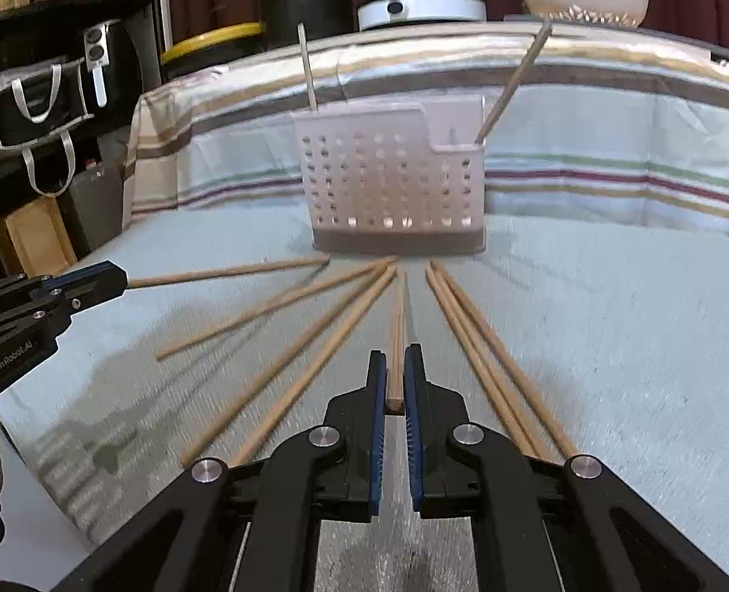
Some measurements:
farther item, point (240,362) vs point (125,110) = point (125,110)
depth of point (238,225) (centimeters) = 50.1
deeper of point (580,215) and point (298,455) = point (580,215)
